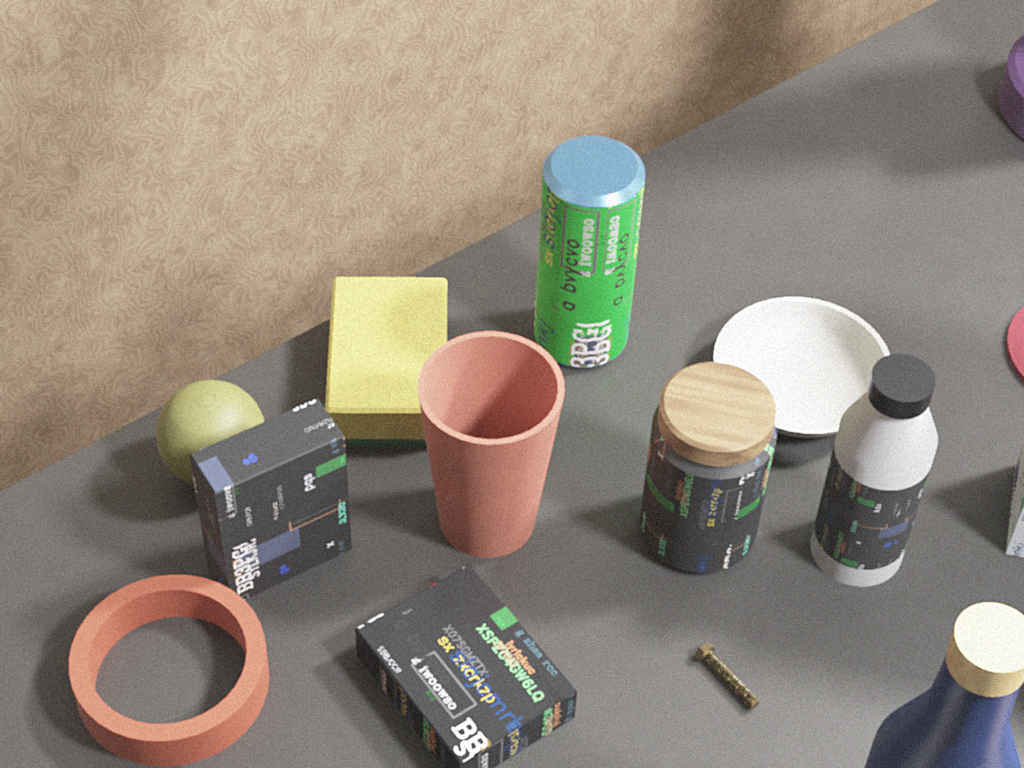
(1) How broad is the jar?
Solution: Around 0.060 m, I'd say.
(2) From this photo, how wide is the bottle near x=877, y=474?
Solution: Something like 0.046 m.
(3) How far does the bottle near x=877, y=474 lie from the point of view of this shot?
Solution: It's 0.939 m away.
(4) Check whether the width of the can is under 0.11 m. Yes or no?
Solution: yes
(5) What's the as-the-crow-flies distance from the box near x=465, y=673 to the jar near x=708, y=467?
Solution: Around 0.153 m, point to point.
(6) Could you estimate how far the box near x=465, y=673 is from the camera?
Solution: Maybe 0.940 m.
